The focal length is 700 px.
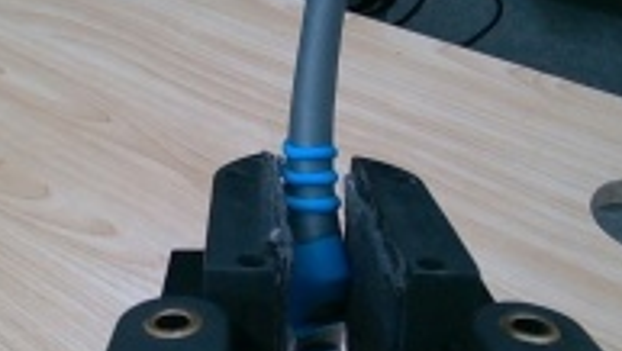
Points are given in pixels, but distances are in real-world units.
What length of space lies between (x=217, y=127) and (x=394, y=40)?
137 millimetres

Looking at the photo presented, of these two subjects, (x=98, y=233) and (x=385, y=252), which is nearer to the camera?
(x=385, y=252)

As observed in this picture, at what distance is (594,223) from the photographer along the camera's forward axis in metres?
0.34

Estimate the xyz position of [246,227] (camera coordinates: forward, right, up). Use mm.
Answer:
(85, -8, -6)

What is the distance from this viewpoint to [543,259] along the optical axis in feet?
1.07

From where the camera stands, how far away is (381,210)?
0.298ft

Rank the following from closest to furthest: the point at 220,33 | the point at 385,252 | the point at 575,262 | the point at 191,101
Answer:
1. the point at 385,252
2. the point at 575,262
3. the point at 191,101
4. the point at 220,33

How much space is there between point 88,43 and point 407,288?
1.415 feet

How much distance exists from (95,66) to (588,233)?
0.30m

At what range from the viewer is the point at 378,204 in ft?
0.30

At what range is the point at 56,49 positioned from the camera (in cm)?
46.0

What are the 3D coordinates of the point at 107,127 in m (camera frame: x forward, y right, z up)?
(0.399, -0.118, 0.028)

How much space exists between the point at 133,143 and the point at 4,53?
0.14 meters

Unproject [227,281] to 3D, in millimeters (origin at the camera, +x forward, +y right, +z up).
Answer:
(76, -9, -12)

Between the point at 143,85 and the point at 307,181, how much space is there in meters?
0.35

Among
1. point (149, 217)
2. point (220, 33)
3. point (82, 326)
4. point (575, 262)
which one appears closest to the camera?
point (82, 326)

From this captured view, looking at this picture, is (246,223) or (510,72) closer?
(246,223)

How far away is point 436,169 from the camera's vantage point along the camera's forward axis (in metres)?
0.37

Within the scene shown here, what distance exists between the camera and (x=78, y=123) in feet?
1.32

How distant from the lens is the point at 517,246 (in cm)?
33.1

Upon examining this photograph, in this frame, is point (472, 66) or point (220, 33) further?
point (220, 33)

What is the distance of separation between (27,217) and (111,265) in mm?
59

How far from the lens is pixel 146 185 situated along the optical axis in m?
0.36
